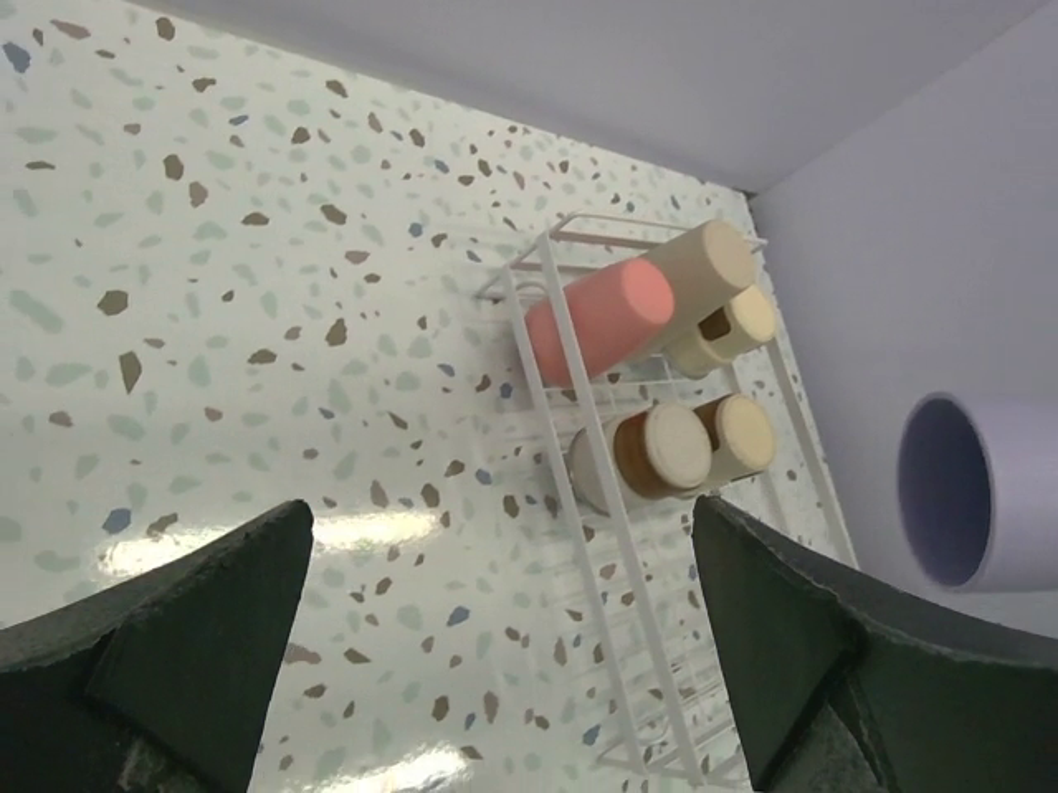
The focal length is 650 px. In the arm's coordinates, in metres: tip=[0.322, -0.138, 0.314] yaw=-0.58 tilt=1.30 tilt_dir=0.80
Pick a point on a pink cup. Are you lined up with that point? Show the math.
Pink cup: pixel (622, 304)
Spot straight below the gripper: (237, 609)
Gap right in the image ≈ 0.189 m
Gap up in the image ≈ 0.202 m
Image right, in the arm's axes = (cos(yaw), sin(yaw)) = (cos(-0.58), sin(-0.58)) = (0.836, -0.548)
Image up, in the arm's axes = (-sin(yaw), cos(yaw)) = (0.548, 0.836)
Move = gap right * image right + gap up * image up = 0.189 * (0.836, -0.548) + 0.202 * (0.548, 0.836) = (0.269, 0.065) m
Target = tip + move = (0.322, -0.138) + (0.269, 0.065) = (0.591, -0.073) m
Distance to move = sqrt(0.269^2 + 0.065^2) = 0.277 m
Lined up (within 0.02 m)? 0.277 >= 0.02, so no
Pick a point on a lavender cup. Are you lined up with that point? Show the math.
Lavender cup: pixel (967, 508)
Spot straight below the gripper: (237, 609)
Gap right in the image ≈ 0.217 m
Gap up in the image ≈ 0.026 m
Image right, in the arm's axes = (cos(yaw), sin(yaw)) = (cos(-0.58), sin(-0.58)) = (0.836, -0.548)
Image up, in the arm's axes = (-sin(yaw), cos(yaw)) = (0.548, 0.836)
Move = gap right * image right + gap up * image up = 0.217 * (0.836, -0.548) + 0.026 * (0.548, 0.836) = (0.196, -0.097) m
Target = tip + move = (0.322, -0.138) + (0.196, -0.097) = (0.518, -0.235) m
Distance to move = sqrt(0.196^2 + (-0.097)^2) = 0.219 m
Lined up (within 0.02 m)? 0.219 >= 0.02, so no
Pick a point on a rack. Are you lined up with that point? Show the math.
Rack: pixel (670, 709)
Spot straight below the gripper: (237, 609)
Gap right in the image ≈ 0.257 m
Gap up in the image ≈ -0.057 m
Image right, in the arm's axes = (cos(yaw), sin(yaw)) = (cos(-0.58), sin(-0.58)) = (0.836, -0.548)
Image up, in the arm's axes = (-sin(yaw), cos(yaw)) = (0.548, 0.836)
Move = gap right * image right + gap up * image up = 0.257 * (0.836, -0.548) + (-0.057) * (0.548, 0.836) = (0.184, -0.188) m
Target = tip + move = (0.322, -0.138) + (0.184, -0.188) = (0.506, -0.326) m
Distance to move = sqrt(0.184^2 + (-0.188)^2) = 0.263 m
Lined up (within 0.02 m)? 0.263 >= 0.02, so no
